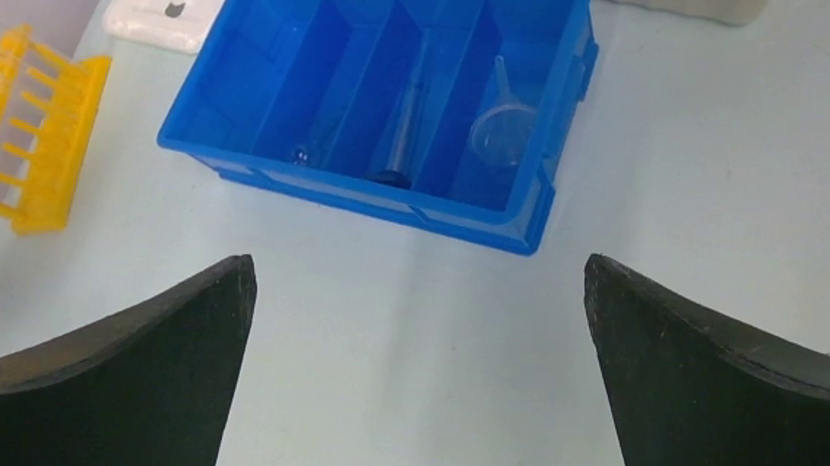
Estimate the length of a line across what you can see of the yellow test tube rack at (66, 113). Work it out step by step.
Real size: about 20.6 cm
Edges: (1, 216), (60, 55)
Size in pixels = sqrt((60 - 1)^2 + (216 - 55)^2) = 171 px
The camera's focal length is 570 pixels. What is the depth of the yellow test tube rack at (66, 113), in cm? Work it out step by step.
Depth = focal length * real size / size in pixels = 570 * 20.6 / 171 = 68.7 cm
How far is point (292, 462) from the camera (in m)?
0.435
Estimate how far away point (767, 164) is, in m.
0.382
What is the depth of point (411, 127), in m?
0.494
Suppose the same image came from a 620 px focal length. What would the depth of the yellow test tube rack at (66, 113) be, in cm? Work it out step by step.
Depth = focal length * real size / size in pixels = 620 * 20.6 / 171 = 74.7 cm
